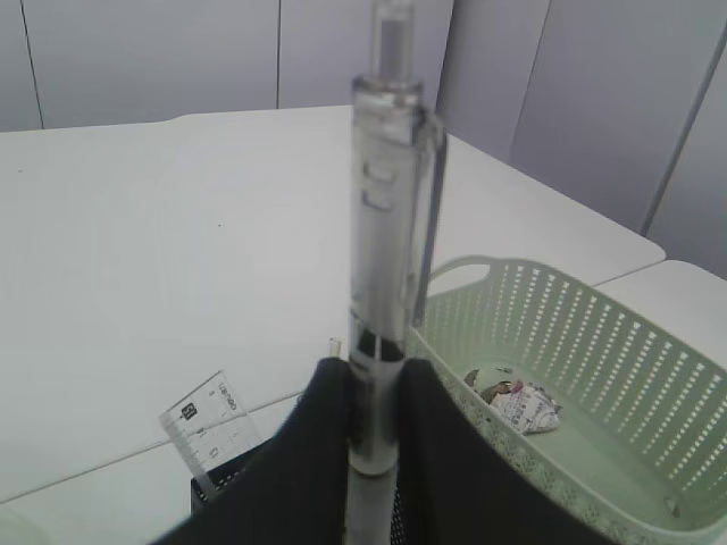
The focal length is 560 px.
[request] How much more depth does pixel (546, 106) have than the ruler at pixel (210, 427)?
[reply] 82.1 centimetres.
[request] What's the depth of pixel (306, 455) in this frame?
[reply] 8.1 centimetres.
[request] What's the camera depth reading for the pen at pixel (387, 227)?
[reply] 8.9 centimetres.
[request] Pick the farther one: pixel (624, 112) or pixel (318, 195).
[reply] Pixel (624, 112).
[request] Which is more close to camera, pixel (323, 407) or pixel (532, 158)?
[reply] Pixel (323, 407).
